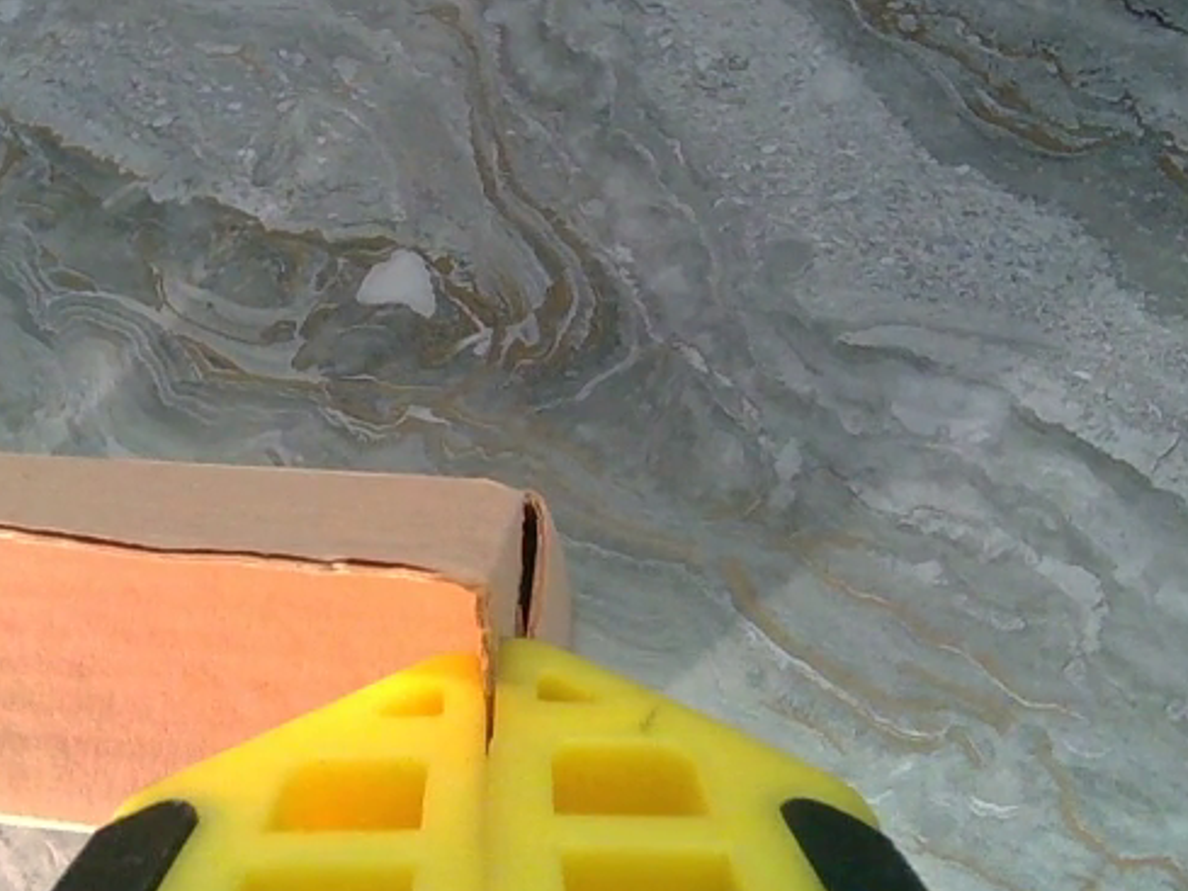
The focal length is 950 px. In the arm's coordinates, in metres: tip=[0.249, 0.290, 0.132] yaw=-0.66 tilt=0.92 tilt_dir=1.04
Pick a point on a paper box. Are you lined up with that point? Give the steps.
Paper box: pixel (61, 654)
Going straight down, the gripper lands at: (589, 761)
Error right in the picture ≈ -0.045 m
Error up in the picture ≈ 0.006 m
Picture right, in the arm's axes = (cos(yaw), sin(yaw)) = (cos(-0.66), sin(-0.66)) = (0.790, -0.613)
Picture up, in the arm's axes = (-sin(yaw), cos(yaw)) = (0.613, 0.790)
Move = error right * picture right + error up * picture up = -0.045 * (0.790, -0.613) + 0.006 * (0.613, 0.790) = (-0.032, 0.032) m
Target = tip + move = (0.249, 0.290) + (-0.032, 0.032) = (0.217, 0.322) m
Length of the move = sqrt((-0.032)^2 + 0.032^2) = 0.045 m
Lined up (within 0.02 m)? 0.045 >= 0.02, so no
